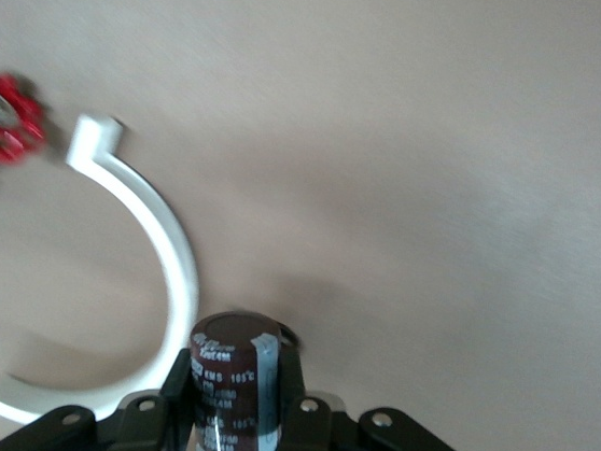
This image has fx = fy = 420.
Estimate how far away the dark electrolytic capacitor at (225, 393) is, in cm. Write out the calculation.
Physical span ≈ 2.5 cm
Edges: (198, 393), (277, 393)
Span in the image = 277 − 198 = 79 px
Depth = focal length × physical span / span in the image = 420 × 2.5 / 79 = 13.3 cm
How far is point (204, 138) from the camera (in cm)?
21.7
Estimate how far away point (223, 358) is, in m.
0.127
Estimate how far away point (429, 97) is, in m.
0.206
